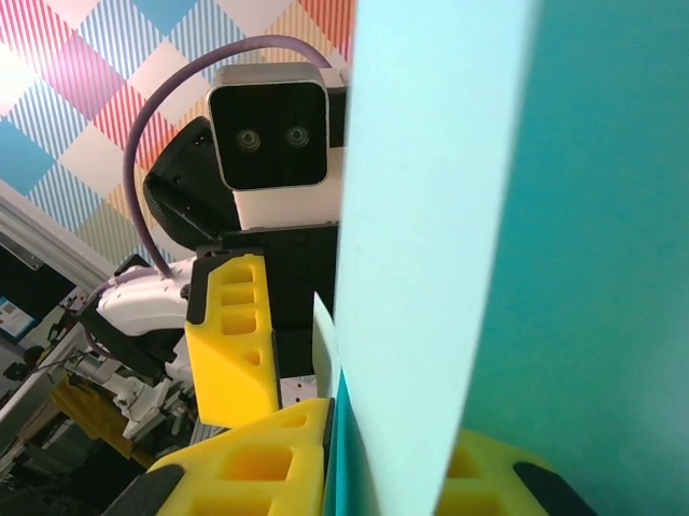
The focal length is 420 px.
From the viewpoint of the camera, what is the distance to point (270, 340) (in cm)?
12.3

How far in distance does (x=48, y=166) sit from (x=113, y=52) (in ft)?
0.721

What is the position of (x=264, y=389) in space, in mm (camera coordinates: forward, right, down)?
(111, -20, 34)

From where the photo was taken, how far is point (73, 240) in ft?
2.438

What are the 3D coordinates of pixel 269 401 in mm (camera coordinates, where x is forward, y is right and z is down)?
(111, -18, 37)

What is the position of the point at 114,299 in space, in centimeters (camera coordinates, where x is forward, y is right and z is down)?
(41.6, -22.2, 3.9)

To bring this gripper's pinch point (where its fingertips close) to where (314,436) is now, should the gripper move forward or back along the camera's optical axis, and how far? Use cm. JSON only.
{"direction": "back", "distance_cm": 2.1}

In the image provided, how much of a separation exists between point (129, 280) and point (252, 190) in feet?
1.069

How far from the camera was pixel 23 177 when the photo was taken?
2.277 feet

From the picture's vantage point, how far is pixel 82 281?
0.767m

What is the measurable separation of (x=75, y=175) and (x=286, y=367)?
67.3 centimetres

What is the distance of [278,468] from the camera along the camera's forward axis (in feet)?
0.223

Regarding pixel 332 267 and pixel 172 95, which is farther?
pixel 172 95

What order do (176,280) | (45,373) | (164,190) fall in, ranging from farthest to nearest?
(45,373), (176,280), (164,190)

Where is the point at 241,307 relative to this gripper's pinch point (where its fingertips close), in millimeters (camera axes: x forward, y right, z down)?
(42, -33, -20)

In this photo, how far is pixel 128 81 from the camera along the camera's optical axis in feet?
2.072

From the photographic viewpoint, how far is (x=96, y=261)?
0.763 metres

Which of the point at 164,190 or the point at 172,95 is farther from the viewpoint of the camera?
the point at 172,95

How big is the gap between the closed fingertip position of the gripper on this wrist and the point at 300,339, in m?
0.098

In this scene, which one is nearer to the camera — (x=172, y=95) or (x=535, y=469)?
(x=535, y=469)

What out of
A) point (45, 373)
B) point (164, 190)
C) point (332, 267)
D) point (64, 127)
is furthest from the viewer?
point (45, 373)

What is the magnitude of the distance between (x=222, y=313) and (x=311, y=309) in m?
0.062

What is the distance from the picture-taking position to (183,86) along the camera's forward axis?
63.3 centimetres

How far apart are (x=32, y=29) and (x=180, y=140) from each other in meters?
0.580

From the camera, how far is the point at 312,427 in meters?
0.075

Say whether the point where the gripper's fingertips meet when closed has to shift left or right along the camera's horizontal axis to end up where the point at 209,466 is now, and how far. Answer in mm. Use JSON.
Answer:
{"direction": "left", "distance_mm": 21}

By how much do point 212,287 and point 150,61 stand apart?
61.4 cm
